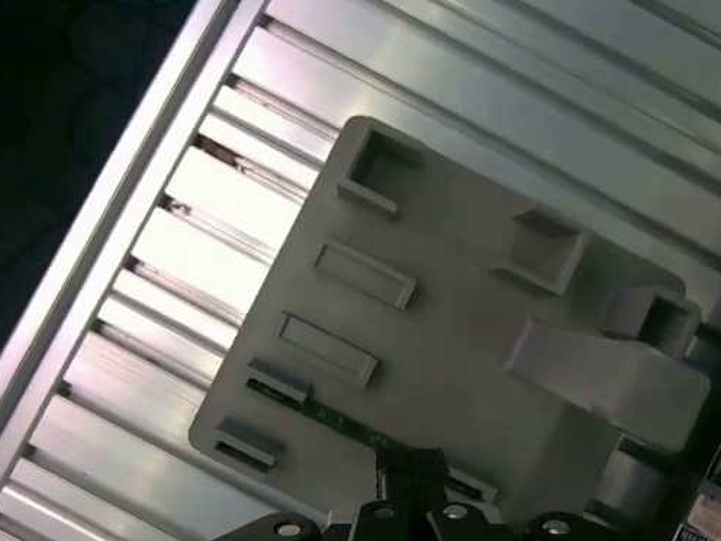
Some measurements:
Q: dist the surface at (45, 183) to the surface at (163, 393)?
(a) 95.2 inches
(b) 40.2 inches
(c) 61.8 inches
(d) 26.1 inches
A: (b) 40.2 inches
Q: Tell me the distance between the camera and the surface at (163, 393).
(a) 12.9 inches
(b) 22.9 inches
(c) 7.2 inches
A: (a) 12.9 inches
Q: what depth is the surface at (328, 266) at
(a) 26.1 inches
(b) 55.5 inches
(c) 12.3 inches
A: (c) 12.3 inches
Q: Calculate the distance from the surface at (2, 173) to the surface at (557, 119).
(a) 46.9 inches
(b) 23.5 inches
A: (a) 46.9 inches
